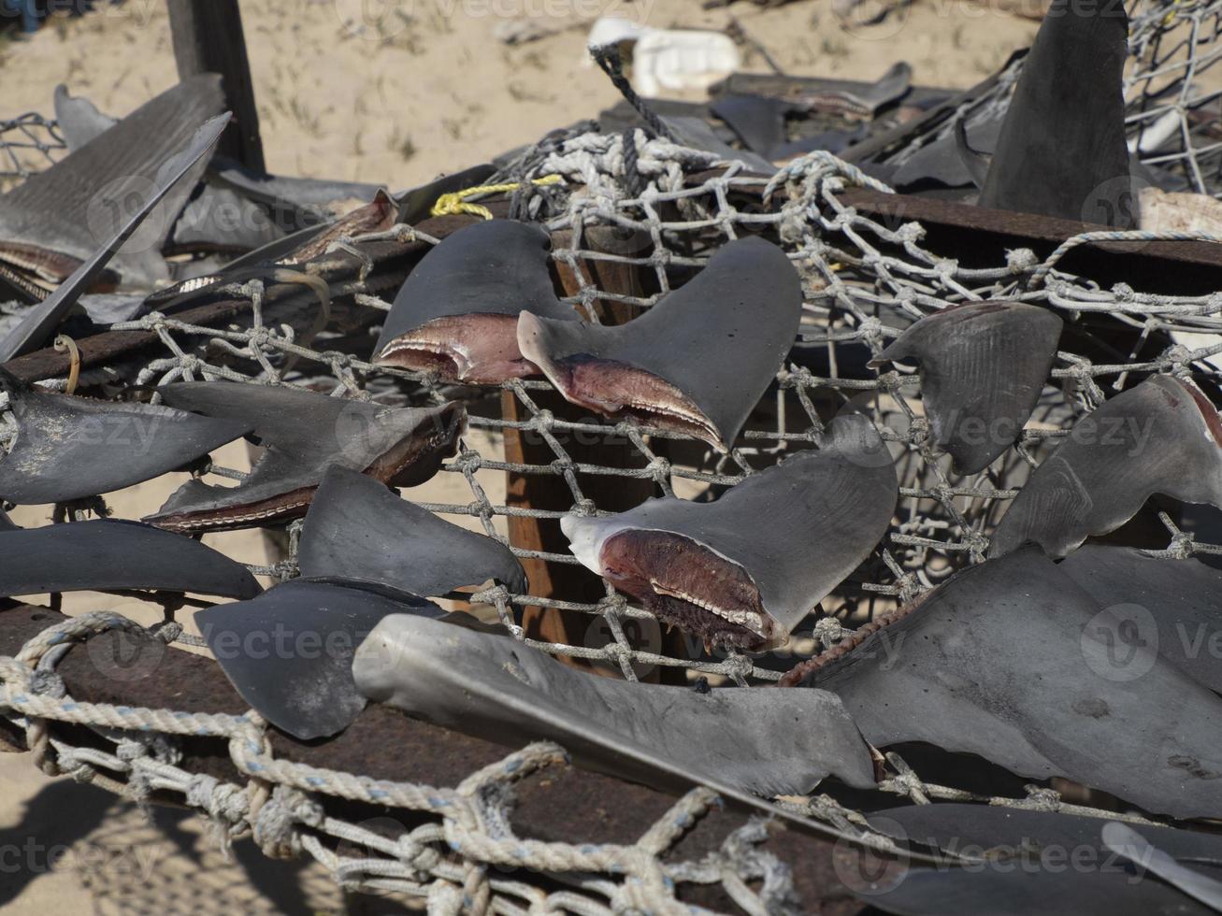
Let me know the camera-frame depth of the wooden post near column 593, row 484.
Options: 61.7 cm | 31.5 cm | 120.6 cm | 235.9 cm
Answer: 120.6 cm
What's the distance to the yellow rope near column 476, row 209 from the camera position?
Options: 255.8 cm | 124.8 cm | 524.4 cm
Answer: 124.8 cm
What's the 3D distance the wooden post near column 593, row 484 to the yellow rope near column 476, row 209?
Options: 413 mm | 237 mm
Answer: 237 mm
